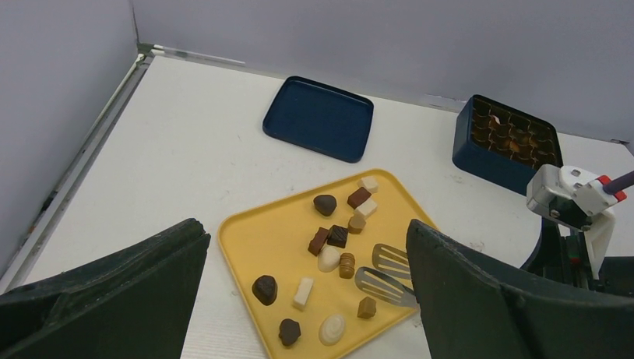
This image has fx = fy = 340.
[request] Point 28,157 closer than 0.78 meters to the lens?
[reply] Yes
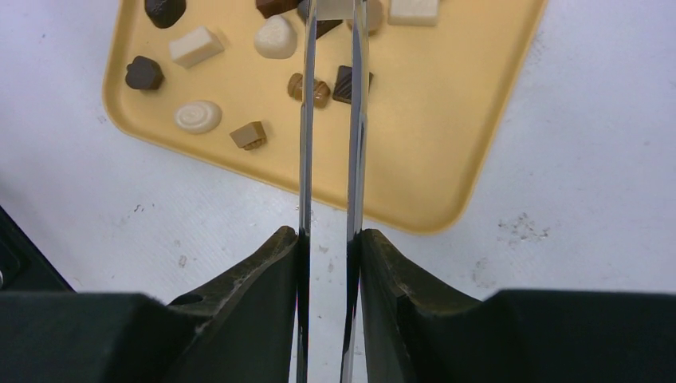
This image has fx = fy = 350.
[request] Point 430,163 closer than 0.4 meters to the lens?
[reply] Yes
